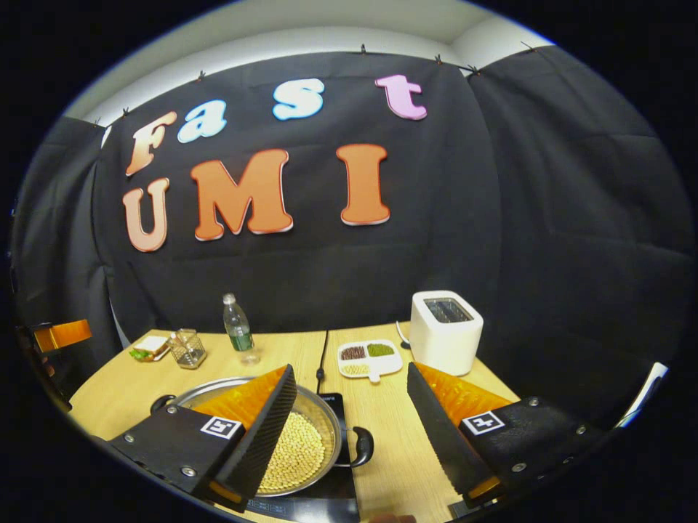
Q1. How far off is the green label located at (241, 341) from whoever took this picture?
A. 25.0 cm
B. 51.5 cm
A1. B

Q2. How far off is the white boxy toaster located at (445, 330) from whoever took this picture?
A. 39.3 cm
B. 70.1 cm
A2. A

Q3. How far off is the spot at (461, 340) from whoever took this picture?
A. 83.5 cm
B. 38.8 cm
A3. B

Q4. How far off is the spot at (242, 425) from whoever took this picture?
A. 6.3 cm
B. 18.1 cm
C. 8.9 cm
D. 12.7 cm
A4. A

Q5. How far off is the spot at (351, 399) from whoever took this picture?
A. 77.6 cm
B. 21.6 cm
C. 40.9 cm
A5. C

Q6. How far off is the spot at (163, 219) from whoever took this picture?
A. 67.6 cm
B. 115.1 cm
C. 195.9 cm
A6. A

